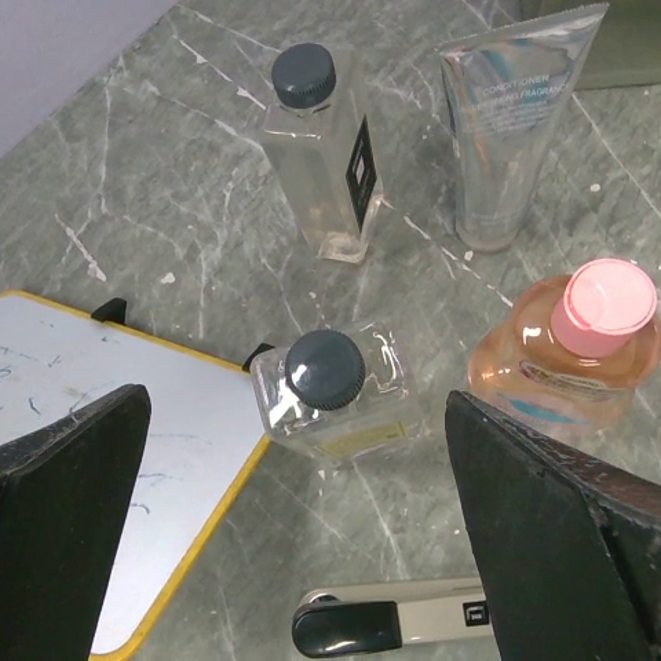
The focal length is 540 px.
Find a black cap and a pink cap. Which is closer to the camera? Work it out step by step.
Black cap: pixel (303, 72), depth ≈ 29.6 cm
Pink cap: pixel (609, 302), depth ≈ 19.7 cm
Depths: 19.7 < 29.6
Closer to the camera: pink cap
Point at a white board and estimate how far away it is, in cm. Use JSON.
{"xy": [28, 361], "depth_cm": 41.8}
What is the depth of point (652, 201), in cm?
40.8
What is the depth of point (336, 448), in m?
0.31
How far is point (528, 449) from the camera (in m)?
0.10
